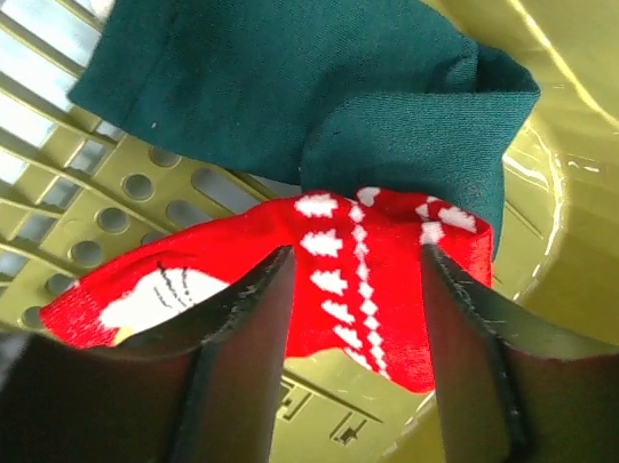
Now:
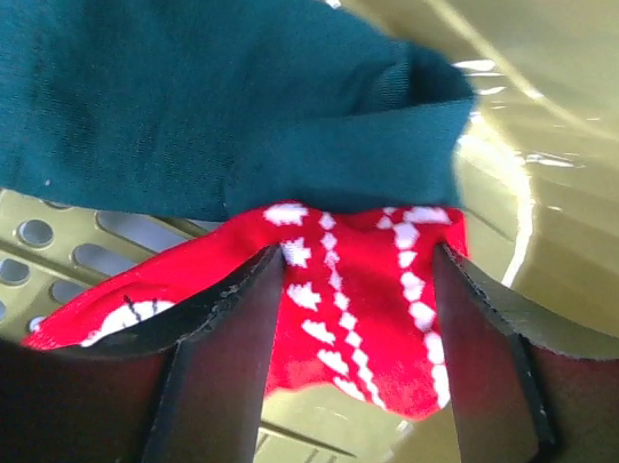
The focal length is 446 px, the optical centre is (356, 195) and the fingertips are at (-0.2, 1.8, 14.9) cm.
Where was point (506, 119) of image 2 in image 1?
[554, 123]
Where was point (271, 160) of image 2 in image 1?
[347, 129]
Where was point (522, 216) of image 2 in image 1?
[555, 214]
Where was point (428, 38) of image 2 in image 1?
[495, 39]
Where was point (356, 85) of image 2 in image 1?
[430, 71]
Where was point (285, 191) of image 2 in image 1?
[354, 160]
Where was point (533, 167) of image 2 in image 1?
[569, 170]
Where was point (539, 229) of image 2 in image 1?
[566, 226]
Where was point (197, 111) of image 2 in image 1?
[289, 76]
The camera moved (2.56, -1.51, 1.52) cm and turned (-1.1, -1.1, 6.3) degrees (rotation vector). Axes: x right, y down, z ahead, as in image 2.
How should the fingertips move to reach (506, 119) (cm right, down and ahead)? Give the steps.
Same point in image 1: (554, 123)
Lens distortion: small
With the camera's turn undone = (554, 123) rotated by (1.1, 1.1, -6.3) degrees = (555, 91)
Parallax in x = 555 - 506 = 49 px
Pixels from centre = 555 - 356 = 199 px
Depth = (focal length * move right - pixels from centre * move ahead) / parallax = (446 * 2.56 - 199 * 1.52) / 49 = (1141.76 - 302.48) / 49 = 839.28 / 49 = 17.1 cm
Right of the camera = (x - centre x) * depth / focal length = (506 - 356) * 17.1 / 446 = 5.8 cm
Down from the camera = (y - centre y) * depth / focal length = (119 - 195) * 17.1 / 446 = -2.9 cm
From the fingertips = (right, down, depth) - fingertips = (5.8, -2.9, 17.1) - (-0.2, 1.8, 14.9) = (6.0, -4.7, 2.2) cm
Between the fingers? no
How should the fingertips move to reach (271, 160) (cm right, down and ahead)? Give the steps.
Same point in image 1: (347, 129)
Lens distortion: small
With the camera's turn undone = (347, 129) rotated by (1.1, 1.1, -6.3) degrees = (348, 121)
Parallax in x = 348 - 271 = 77 px
Pixels from centre = 348 - 356 = -8 px
Depth = (focal length * move right - pixels from centre * move ahead) / parallax = (446 * 2.56 - (-8) * 1.52) / 77 = (1141.76 - (-12.16)) / 77 = 1153.92 / 77 = 15.0 cm
Right of the camera = (x - centre x) * depth / focal length = (271 - 356) * 15.0 / 446 = -2.9 cm
Down from the camera = (y - centre y) * depth / focal length = (160 - 195) * 15.0 / 446 = -1.2 cm
From the fingertips = (right, down, depth) - fingertips = (-2.9, -1.2, 15.0) - (-0.2, 1.8, 14.9) = (-2.7, -3.0, 0.1) cm
Between the fingers? no
